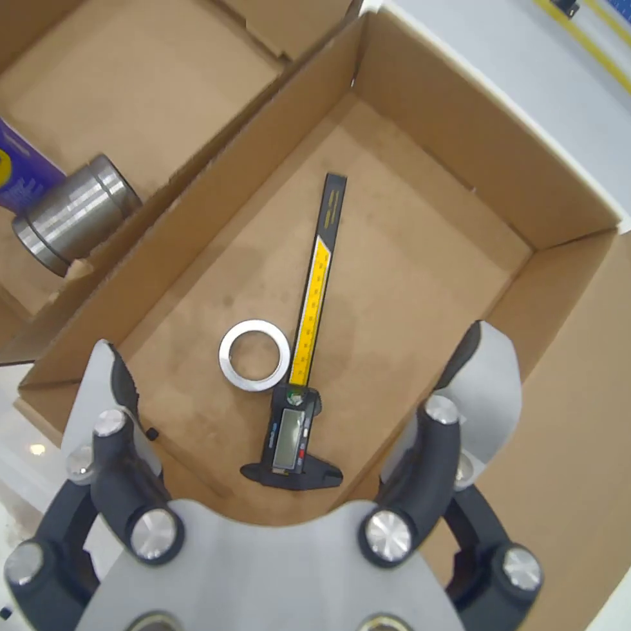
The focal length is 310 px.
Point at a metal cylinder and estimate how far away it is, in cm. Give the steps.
Location: (76, 216)
Edge pixels: (31, 253), (122, 177)
Apparent size = √((122 - 31)² + (253 - 177)²) = 119 px
Real size ≈ 7.0 cm
Distance = focal length × real size / apparent size = 310 × 7.0 / 119 = 18.2 cm
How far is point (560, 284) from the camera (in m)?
0.20
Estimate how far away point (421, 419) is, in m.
0.08
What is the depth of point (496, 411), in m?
0.08
